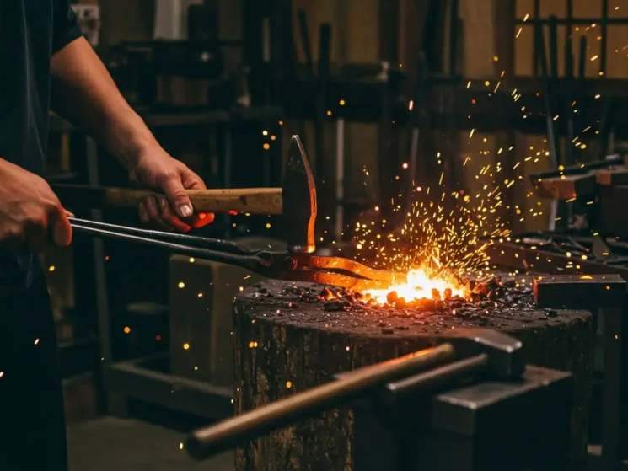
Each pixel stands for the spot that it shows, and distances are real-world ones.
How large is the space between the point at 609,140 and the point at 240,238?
70.3 inches

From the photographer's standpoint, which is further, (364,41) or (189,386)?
(364,41)

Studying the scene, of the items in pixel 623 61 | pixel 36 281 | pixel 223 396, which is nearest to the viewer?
pixel 36 281

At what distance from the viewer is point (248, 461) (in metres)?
2.55

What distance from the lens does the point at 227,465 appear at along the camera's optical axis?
426 centimetres

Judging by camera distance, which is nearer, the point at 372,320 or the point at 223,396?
the point at 372,320

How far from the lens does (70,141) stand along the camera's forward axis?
4.84m

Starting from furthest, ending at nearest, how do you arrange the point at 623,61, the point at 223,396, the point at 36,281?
1. the point at 623,61
2. the point at 223,396
3. the point at 36,281

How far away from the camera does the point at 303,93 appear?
640 cm

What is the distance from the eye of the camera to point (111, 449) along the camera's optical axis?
179 inches

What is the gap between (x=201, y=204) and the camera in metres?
2.46

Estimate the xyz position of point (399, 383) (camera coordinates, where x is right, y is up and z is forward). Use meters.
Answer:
(0.10, -0.17, 1.32)

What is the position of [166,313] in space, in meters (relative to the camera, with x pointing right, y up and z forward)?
(-0.65, -0.34, 5.03)

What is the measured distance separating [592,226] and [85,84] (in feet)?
6.35

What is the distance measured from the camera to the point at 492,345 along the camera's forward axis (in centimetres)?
140

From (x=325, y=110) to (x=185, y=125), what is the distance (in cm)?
120

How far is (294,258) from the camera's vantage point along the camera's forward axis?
222 cm

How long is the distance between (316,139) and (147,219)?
12.1ft

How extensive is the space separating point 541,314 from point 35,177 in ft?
3.63

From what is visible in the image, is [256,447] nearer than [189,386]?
Yes

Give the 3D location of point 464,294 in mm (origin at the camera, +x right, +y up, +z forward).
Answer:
(357, -140, 2669)

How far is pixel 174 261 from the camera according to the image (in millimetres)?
4548

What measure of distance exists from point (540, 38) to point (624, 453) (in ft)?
7.18
